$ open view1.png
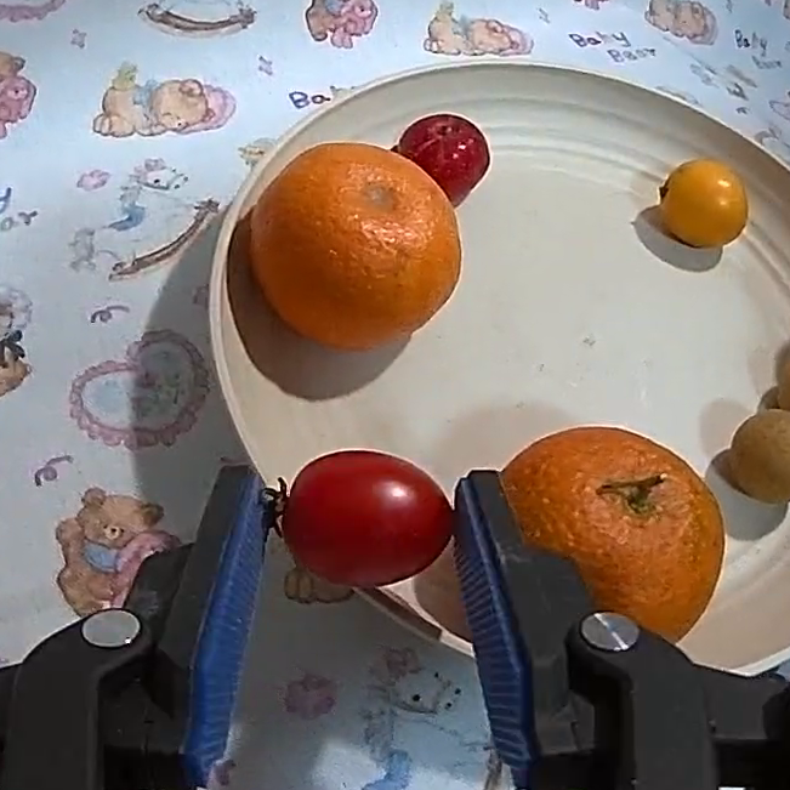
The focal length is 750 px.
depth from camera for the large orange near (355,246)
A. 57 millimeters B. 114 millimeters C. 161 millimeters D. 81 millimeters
C.
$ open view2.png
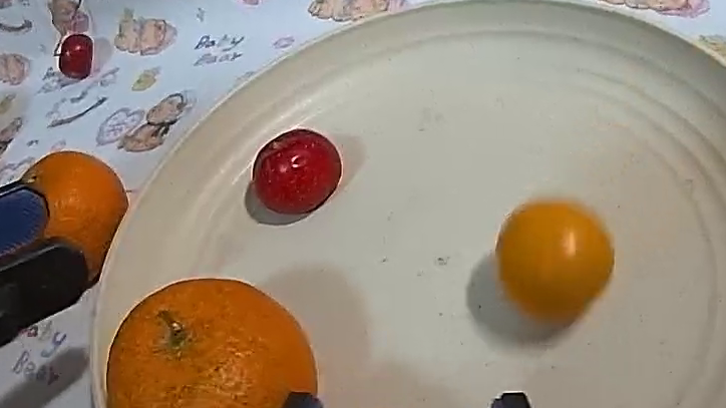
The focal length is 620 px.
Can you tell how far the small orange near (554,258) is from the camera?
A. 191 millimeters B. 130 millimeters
B.
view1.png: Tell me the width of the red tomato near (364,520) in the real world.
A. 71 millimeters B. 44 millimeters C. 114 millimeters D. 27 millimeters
D.
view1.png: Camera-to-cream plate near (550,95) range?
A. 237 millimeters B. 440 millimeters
A.
